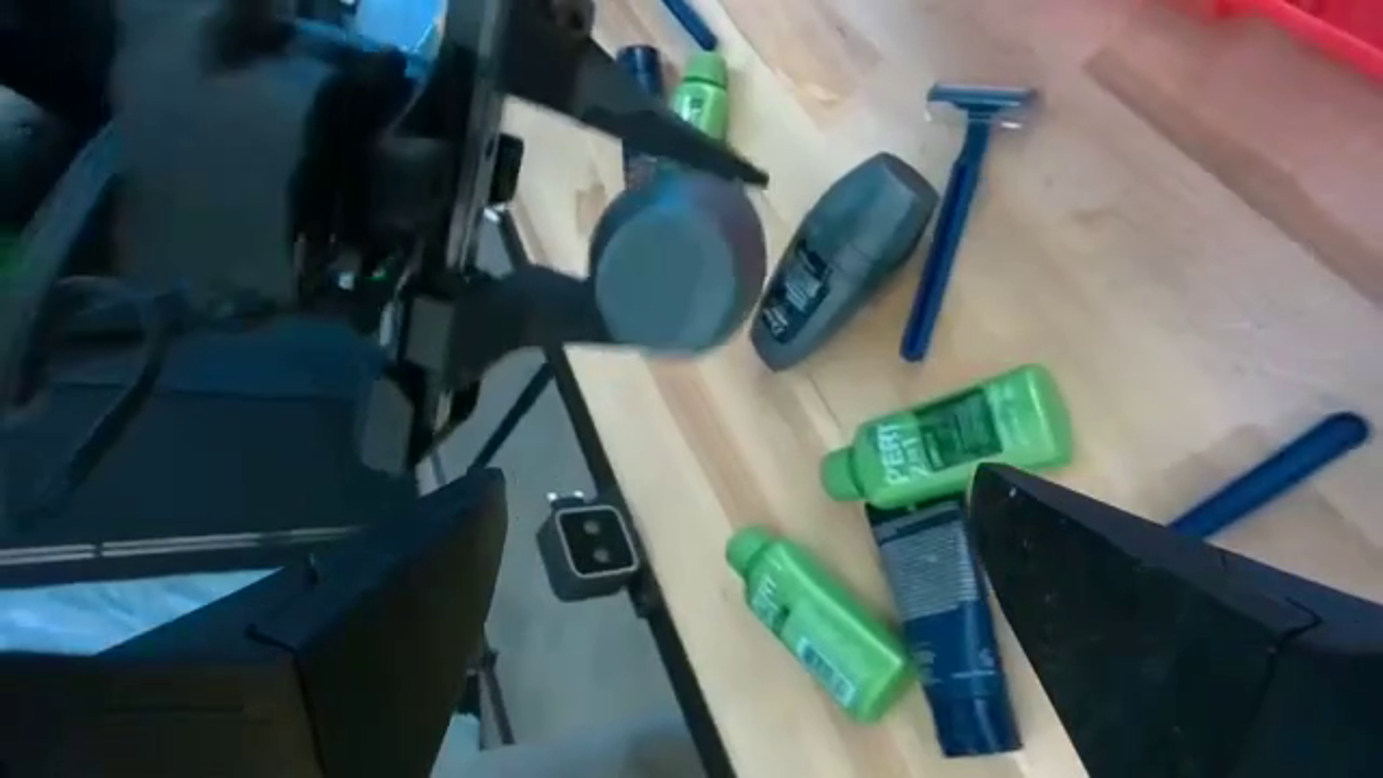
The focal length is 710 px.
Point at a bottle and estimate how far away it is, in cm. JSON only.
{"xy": [843, 645], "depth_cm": 28.7}
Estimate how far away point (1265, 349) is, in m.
0.217
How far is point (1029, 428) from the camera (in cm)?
24.2
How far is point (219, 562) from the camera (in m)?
2.084
